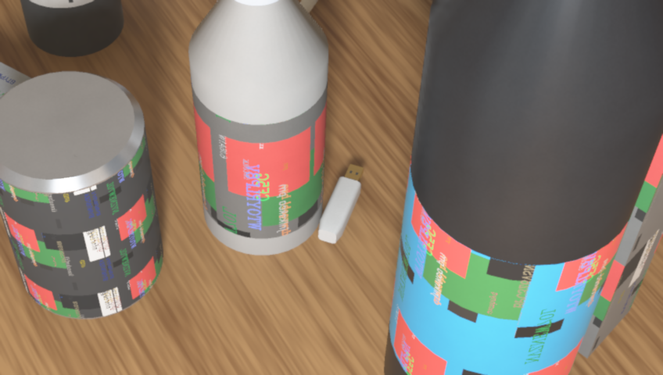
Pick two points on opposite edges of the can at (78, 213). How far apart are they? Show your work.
True size ≈ 12.6 cm
Edge pixels: (58, 72), (94, 318)
Apparent size = √((94 - 58)² + (318 - 72)²) = 249 px
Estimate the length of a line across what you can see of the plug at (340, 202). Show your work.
True size ≈ 1.4 cm
Edge pixels: (330, 198), (353, 208)
Apparent size = √((353 - 330)² + (208 - 198)²) = 25 px
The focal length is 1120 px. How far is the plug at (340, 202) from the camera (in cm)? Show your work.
Distance = focal length · true size / apparent size = 1120 · 1.4 / 25 = 62.7 cm
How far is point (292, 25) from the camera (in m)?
0.501
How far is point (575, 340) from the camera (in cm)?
47.4
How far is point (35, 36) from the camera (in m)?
0.685
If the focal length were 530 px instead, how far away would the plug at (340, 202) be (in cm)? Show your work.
Distance = focal length · true size / apparent size = 530 · 1.4 / 25 = 29.7 cm
